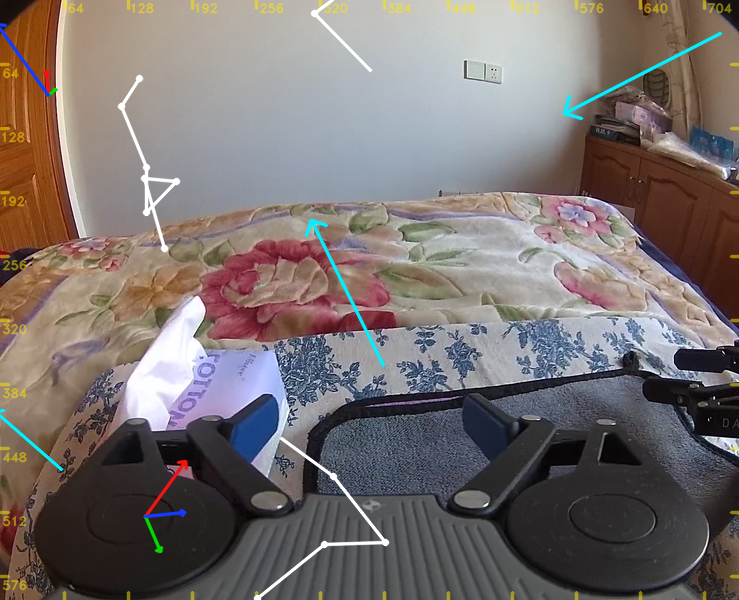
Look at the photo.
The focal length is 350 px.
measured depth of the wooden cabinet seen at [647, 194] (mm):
984
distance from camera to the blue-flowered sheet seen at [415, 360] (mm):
287
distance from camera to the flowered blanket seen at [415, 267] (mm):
476
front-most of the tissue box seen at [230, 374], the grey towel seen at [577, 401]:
tissue box
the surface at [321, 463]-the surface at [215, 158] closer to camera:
surface at [321, 463]
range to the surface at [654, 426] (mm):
190
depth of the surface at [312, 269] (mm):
477
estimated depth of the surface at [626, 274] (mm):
476
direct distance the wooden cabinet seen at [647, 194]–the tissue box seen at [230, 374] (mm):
1523
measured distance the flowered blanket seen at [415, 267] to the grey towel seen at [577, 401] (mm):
300
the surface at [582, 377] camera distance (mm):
252
